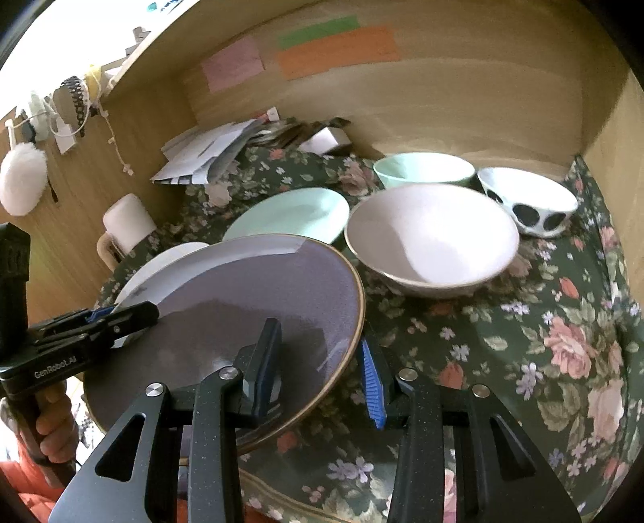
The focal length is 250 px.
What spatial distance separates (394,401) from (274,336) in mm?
55

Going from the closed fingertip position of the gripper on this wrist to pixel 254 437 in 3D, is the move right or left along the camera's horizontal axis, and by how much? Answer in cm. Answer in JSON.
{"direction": "left", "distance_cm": 2.4}

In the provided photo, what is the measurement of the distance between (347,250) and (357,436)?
0.636ft

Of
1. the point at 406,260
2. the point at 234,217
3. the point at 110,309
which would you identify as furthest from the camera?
the point at 234,217

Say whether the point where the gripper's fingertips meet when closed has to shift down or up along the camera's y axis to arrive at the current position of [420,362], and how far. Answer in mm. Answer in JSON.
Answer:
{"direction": "down", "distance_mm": 33}

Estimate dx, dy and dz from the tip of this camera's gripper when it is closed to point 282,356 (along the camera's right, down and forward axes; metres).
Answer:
(-0.018, 0.007, -0.014)

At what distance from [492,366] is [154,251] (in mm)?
481

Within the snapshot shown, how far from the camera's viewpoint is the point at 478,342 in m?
0.153

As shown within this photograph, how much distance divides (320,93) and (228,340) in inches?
16.15

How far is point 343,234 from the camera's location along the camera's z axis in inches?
11.91

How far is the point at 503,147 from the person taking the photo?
0.280 metres

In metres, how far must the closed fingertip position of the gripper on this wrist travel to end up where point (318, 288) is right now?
0.027

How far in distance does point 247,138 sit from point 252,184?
7.8 centimetres

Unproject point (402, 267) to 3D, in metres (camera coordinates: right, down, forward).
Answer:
(0.083, 0.001, 0.229)

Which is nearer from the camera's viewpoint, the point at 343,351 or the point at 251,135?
the point at 343,351

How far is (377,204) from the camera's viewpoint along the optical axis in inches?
9.94

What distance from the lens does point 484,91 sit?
236 mm

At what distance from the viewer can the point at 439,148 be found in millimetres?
342

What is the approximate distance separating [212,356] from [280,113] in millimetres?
444

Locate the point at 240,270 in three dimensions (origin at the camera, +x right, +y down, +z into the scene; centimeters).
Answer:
(-5.6, 0.3, 17.8)

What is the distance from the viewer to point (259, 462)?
0.445 feet

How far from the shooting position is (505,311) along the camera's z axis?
0.537ft

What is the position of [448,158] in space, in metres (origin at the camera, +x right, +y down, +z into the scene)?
(0.208, -0.169, 0.321)

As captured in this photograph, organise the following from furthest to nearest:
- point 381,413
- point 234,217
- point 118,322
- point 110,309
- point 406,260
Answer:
1. point 234,217
2. point 406,260
3. point 110,309
4. point 118,322
5. point 381,413

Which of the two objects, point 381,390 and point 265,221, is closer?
point 381,390

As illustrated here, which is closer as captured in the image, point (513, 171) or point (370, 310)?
point (370, 310)

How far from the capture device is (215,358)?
128 mm
